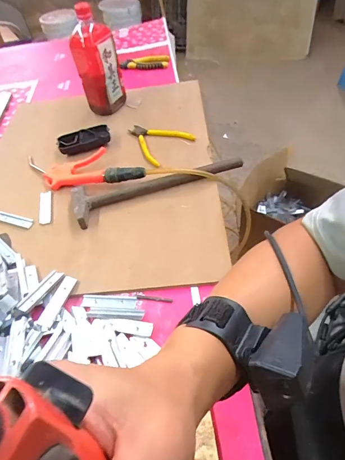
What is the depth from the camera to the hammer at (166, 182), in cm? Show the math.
Edge pixels: (78, 223), (240, 158)
Real size across the line of sight ≈ 31.9 cm
Size in the image = sqrt((240 - 78)^2 + (223 - 158)^2) = 175 px
Focal length ≈ 320 px
Depth = focal length * real size / size in the image = 320 * 31.9 / 175 = 58.3 cm
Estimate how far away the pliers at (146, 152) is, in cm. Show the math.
Edge pixels: (150, 164), (191, 134)
Real size across the line of sight ≈ 10.9 cm
Size in the image = sqrt((191 - 150)^2 + (164 - 134)^2) = 51 px
Depth = focal length * real size / size in the image = 320 * 10.9 / 51 = 68.4 cm
